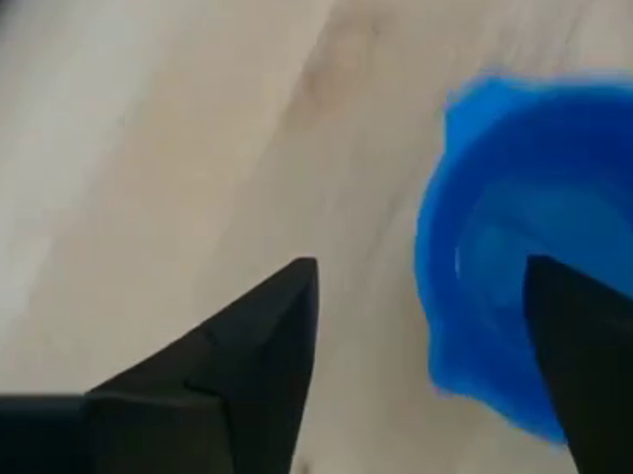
* **gripper translation to the blue cup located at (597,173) (inches; use signs: + is right and up and forward):** [2.1, 0.3, 2.0]
